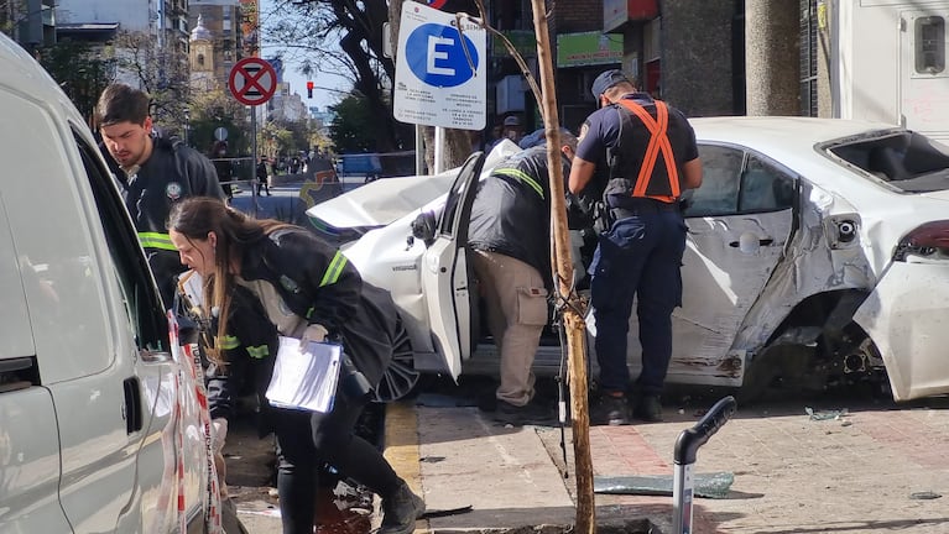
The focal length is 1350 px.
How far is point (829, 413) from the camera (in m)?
7.04
